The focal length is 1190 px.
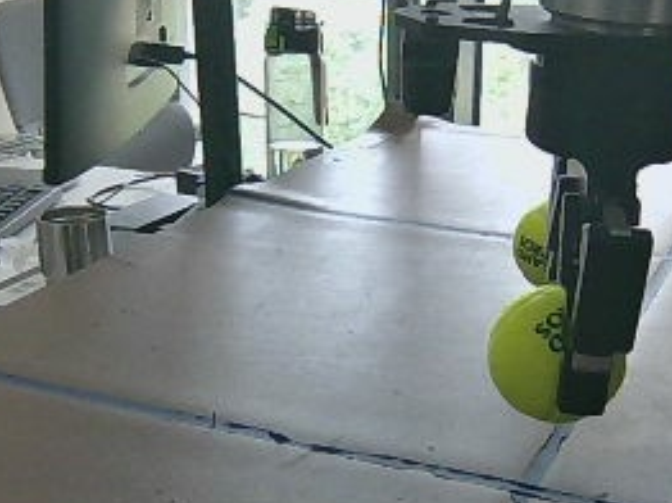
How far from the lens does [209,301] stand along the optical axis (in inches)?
33.06

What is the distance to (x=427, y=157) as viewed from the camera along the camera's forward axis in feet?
4.120

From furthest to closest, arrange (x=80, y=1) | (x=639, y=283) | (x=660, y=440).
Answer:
(x=80, y=1) > (x=660, y=440) > (x=639, y=283)

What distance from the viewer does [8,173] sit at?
5.065 feet

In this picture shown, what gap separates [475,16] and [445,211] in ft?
1.858

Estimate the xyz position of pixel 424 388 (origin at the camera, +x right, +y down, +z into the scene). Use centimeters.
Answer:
(5.2, 8.0, 69.3)

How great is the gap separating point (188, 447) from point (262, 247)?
348 millimetres

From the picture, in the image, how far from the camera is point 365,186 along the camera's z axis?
1.140m

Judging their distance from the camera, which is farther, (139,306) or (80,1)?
(80,1)

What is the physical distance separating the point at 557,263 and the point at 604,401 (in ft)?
0.213

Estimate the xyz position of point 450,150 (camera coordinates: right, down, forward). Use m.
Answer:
(0.123, -0.108, 1.282)

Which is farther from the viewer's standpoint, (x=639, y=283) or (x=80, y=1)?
(x=80, y=1)

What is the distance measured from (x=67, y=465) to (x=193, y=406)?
0.089 m

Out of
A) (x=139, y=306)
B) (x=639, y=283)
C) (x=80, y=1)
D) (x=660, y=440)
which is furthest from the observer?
(x=80, y=1)

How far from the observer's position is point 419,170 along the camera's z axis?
1.195 m

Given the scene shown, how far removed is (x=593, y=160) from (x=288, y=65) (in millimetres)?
944

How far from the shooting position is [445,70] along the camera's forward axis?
1.639 ft

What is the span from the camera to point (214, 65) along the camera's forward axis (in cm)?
123.4

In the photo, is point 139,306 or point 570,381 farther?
point 139,306

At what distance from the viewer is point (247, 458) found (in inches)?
24.19

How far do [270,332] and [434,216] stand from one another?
0.304 meters

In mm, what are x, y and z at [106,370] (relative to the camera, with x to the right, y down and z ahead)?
(-138, 72, 722)

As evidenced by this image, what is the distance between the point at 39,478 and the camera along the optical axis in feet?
1.956
